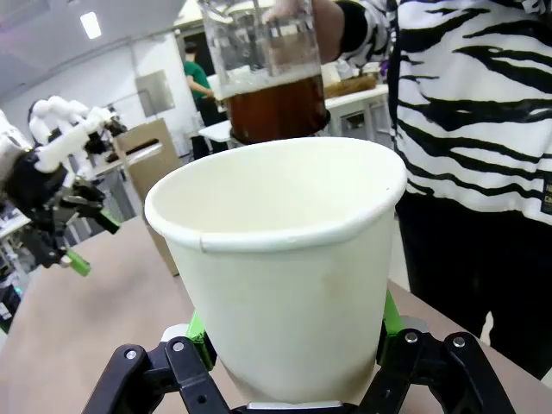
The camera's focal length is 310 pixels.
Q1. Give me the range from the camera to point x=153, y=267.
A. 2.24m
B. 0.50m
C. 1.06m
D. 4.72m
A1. B.

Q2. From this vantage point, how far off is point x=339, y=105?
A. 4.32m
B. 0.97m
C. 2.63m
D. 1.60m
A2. D.

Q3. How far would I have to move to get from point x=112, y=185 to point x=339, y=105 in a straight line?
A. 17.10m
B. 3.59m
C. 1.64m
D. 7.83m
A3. C.

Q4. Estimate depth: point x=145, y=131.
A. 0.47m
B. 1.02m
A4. A.

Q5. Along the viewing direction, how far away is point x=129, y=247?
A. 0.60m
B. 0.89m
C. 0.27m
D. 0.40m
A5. A.

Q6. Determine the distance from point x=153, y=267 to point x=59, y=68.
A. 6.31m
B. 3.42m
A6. A.

